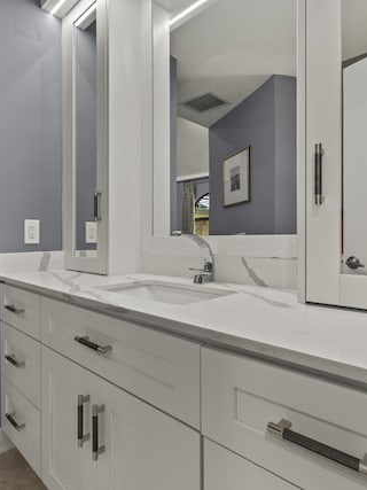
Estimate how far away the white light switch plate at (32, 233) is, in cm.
185.4
